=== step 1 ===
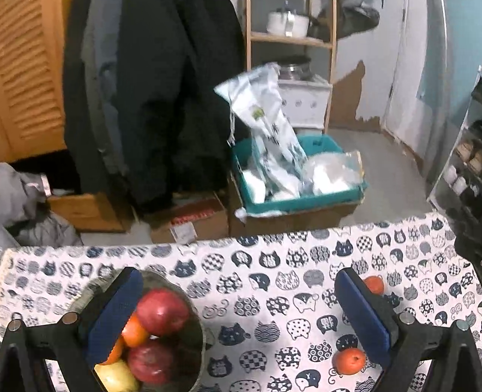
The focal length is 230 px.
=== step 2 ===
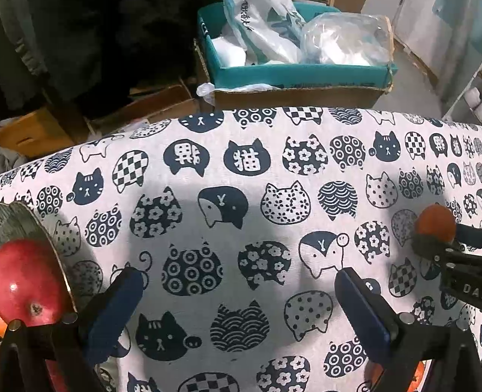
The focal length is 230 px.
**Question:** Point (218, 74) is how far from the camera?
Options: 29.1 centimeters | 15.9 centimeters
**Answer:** 29.1 centimeters

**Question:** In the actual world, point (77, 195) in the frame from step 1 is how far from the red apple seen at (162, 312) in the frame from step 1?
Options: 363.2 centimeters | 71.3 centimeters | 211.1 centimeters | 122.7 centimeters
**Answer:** 71.3 centimeters

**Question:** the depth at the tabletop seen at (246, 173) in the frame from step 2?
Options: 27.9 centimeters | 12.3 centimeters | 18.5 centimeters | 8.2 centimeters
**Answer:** 18.5 centimeters

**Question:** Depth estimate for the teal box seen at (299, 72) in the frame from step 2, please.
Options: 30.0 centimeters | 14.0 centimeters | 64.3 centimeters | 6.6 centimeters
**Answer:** 30.0 centimeters

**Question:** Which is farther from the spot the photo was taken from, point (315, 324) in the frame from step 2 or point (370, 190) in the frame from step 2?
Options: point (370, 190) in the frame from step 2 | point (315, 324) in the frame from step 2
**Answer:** point (370, 190) in the frame from step 2

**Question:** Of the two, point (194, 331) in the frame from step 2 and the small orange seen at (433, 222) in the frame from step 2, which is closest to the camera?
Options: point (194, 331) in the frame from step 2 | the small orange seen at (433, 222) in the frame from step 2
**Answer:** point (194, 331) in the frame from step 2

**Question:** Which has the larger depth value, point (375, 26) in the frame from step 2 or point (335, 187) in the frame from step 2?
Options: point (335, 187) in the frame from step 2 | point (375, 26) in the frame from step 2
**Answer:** point (375, 26) in the frame from step 2

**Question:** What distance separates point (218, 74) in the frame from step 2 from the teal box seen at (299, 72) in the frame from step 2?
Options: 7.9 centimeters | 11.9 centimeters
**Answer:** 11.9 centimeters

